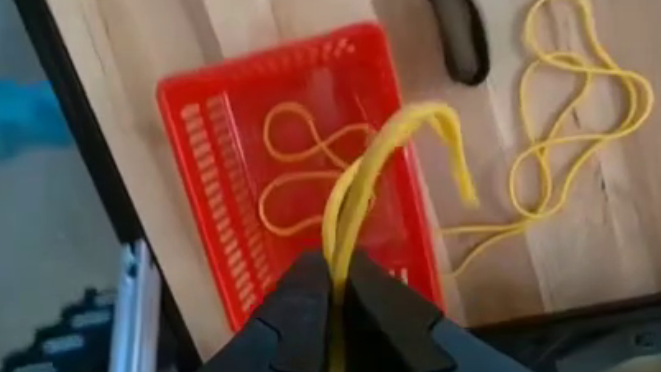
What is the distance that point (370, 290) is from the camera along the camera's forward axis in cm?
8.4

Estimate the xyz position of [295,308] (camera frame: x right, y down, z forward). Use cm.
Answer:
(-0.5, 1.7, 7.5)

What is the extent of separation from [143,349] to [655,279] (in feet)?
0.965

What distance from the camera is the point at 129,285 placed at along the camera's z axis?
0.338 m

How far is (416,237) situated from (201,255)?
5.59 inches

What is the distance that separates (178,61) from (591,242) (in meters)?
0.252

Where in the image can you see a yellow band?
(354, 193)

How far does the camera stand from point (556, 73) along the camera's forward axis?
0.277m

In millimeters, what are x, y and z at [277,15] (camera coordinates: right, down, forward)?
(-30, -93, 288)

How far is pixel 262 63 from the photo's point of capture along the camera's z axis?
255mm

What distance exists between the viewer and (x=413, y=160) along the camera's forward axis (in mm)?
273

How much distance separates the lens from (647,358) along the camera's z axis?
11.47 inches

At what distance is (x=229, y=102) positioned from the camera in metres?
0.302

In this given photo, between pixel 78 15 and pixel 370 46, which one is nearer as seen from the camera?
pixel 370 46

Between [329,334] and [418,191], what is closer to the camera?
[329,334]

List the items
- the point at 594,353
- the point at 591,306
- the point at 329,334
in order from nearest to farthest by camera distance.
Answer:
the point at 329,334
the point at 594,353
the point at 591,306

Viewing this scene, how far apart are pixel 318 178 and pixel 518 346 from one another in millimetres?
144

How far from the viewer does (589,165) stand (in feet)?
0.946

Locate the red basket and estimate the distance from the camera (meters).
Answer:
(229,163), 0.300 meters
